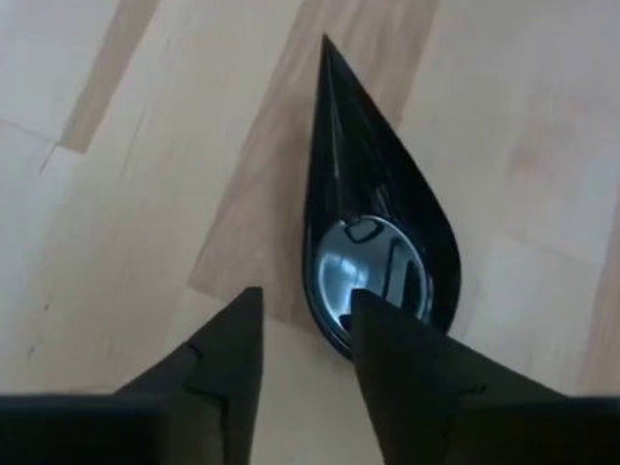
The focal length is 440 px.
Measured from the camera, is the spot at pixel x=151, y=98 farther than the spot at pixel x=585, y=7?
Nope.

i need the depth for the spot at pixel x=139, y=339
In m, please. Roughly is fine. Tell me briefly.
Depth: 0.12 m.

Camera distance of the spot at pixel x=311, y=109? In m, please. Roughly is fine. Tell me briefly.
Depth: 0.15 m.

